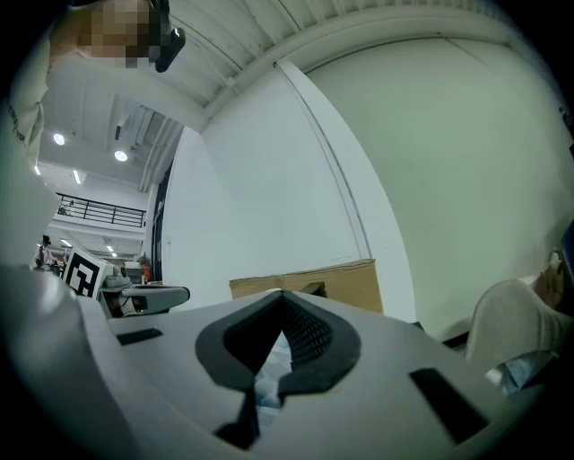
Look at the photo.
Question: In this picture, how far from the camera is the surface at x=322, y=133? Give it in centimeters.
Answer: 47.3 centimeters.

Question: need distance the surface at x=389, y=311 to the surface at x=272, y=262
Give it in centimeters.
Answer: 41.9 centimeters.

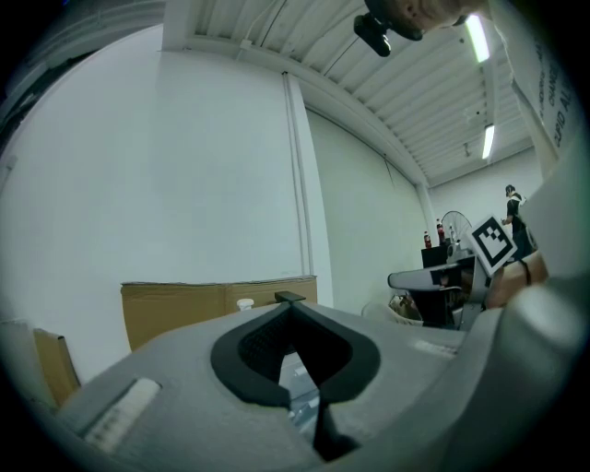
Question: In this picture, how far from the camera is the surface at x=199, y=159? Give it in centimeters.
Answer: 41.4 centimeters.

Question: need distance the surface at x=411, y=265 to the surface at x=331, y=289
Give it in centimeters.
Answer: 182.8 centimeters.

